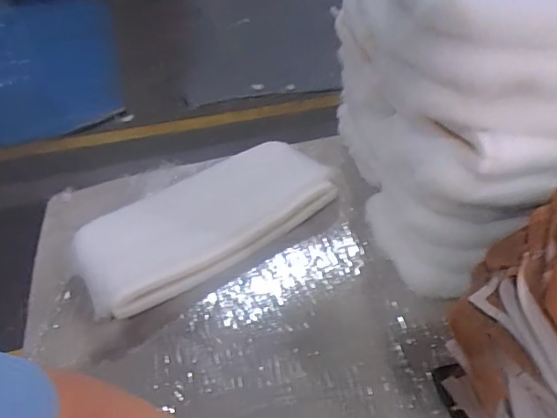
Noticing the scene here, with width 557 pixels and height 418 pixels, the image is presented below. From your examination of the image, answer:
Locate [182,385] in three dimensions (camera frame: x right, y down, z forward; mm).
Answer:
(-139, 255, 715)

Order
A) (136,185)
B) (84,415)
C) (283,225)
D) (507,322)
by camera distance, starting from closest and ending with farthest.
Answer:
(84,415), (507,322), (283,225), (136,185)

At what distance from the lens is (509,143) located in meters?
0.57

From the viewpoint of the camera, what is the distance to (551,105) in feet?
1.85

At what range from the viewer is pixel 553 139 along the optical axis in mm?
579

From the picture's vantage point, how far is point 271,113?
2602mm

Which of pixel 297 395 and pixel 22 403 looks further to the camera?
pixel 297 395

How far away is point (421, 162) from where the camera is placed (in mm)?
674

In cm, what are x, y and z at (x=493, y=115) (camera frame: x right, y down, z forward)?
(25.4, -11.0, 58.1)

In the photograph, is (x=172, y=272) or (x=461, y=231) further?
(x=172, y=272)

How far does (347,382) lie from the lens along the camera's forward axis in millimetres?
725

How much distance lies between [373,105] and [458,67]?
0.919ft

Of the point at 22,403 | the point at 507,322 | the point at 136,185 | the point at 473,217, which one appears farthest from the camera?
the point at 136,185

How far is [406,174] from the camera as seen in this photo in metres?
0.71

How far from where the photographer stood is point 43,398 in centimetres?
33.9

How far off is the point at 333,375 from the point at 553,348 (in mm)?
329

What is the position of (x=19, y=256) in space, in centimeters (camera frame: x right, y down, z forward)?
(-113.8, 20.9, 217.6)

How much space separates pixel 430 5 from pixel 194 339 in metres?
0.56

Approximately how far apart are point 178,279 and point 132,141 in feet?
6.03

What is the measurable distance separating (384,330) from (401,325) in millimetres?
28

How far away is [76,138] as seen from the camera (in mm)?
2500

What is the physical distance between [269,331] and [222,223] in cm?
20.4

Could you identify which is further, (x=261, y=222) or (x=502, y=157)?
(x=261, y=222)
